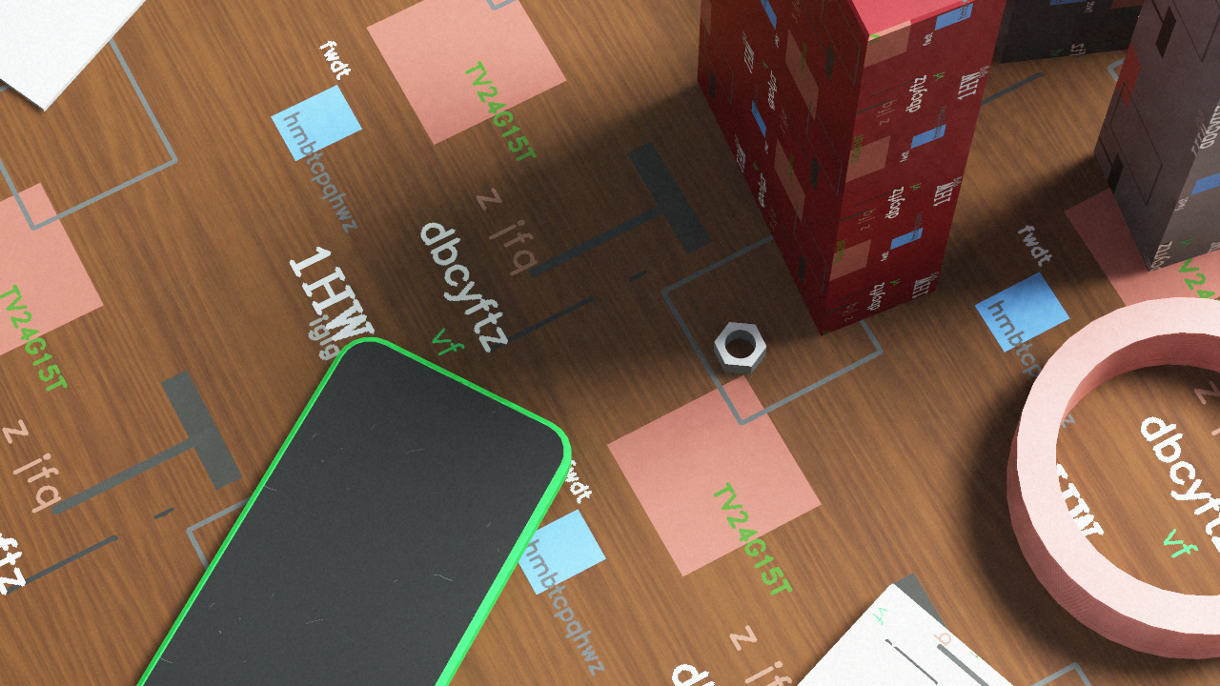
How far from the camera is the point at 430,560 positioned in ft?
2.657

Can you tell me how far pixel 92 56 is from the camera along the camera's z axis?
0.877 m

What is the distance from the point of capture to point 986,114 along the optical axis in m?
0.869

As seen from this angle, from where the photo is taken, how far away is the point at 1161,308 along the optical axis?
0.819m

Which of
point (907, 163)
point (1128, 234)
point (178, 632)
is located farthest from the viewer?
point (1128, 234)

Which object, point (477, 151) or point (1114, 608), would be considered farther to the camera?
point (477, 151)

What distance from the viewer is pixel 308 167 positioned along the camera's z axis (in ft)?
2.834

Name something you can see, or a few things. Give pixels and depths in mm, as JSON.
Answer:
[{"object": "nut", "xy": [740, 333], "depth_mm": 839}]

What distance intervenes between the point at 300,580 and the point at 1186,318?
10.02 inches

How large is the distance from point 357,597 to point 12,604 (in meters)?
0.096

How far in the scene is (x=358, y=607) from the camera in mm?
805

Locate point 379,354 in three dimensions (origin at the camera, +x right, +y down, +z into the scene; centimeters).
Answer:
(-6.5, 0.3, 83.3)

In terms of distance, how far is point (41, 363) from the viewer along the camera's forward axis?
2.760ft

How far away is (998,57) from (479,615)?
23.0 centimetres

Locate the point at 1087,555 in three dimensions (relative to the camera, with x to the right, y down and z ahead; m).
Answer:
(0.128, 0.057, 0.793)

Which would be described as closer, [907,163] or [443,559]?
[907,163]

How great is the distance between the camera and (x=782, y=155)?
0.803 m

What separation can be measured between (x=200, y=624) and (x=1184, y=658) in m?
0.268
